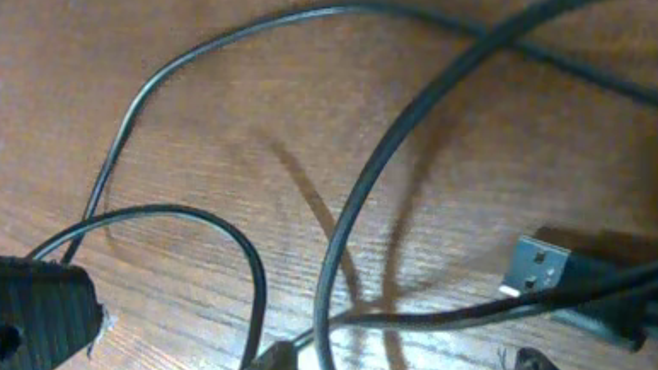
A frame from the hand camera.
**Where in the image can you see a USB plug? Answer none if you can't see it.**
[541, 268]

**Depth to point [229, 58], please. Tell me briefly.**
Its depth is about 19 cm.

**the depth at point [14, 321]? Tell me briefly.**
12 cm, roughly.

